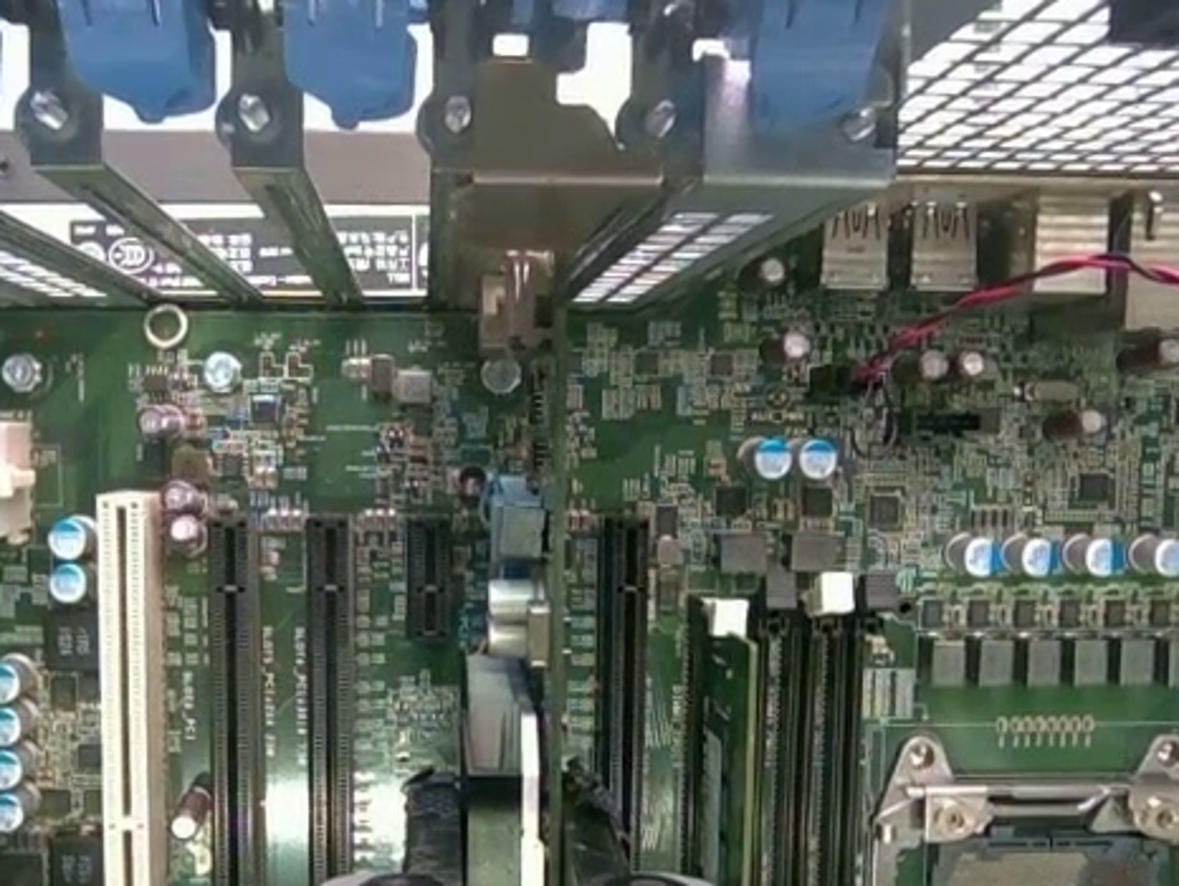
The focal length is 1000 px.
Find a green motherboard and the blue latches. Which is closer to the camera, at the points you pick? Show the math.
Green motherboard: pixel (777, 641), depth: about 21.3 cm
Blue latches: pixel (347, 8), depth: about 8.6 cm
Comparison: 8.6 < 21.3
Closer to the camera: blue latches
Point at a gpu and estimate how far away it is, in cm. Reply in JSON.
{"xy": [504, 755], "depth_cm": 14.4}
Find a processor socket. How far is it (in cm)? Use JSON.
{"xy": [1046, 867], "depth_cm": 21.8}
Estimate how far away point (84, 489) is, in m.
0.209
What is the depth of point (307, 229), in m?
0.133
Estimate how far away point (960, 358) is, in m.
0.202
